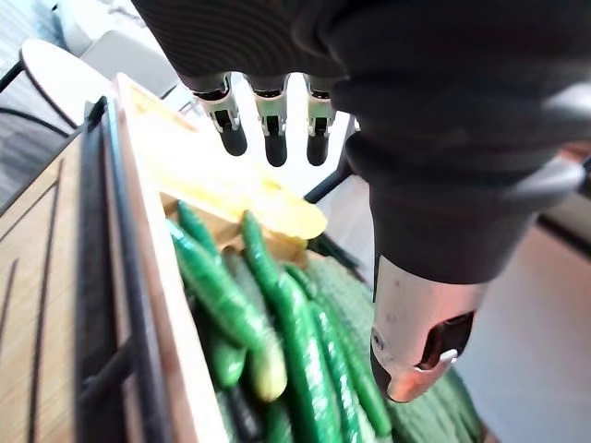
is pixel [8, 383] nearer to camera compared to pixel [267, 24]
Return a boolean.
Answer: False
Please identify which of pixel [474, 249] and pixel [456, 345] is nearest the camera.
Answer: pixel [474, 249]
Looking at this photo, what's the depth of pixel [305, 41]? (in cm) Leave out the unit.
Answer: 6.2
